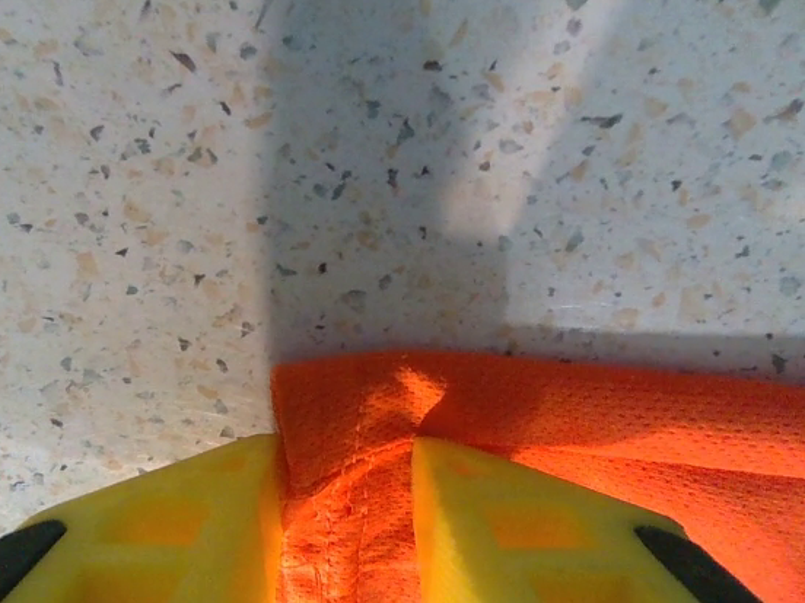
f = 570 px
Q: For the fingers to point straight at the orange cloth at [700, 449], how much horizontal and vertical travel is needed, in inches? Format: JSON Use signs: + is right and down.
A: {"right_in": 2.1, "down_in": -0.3}
